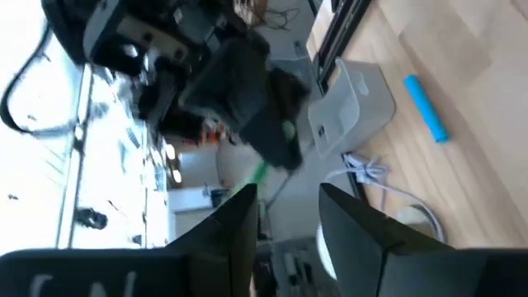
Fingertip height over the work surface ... 314 mm
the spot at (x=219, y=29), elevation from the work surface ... 331 mm
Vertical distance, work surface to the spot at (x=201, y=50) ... 343 mm
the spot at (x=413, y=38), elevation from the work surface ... 0 mm
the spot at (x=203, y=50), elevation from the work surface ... 342 mm
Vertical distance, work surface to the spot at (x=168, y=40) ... 361 mm
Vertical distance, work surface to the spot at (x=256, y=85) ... 312 mm
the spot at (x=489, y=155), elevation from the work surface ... 0 mm
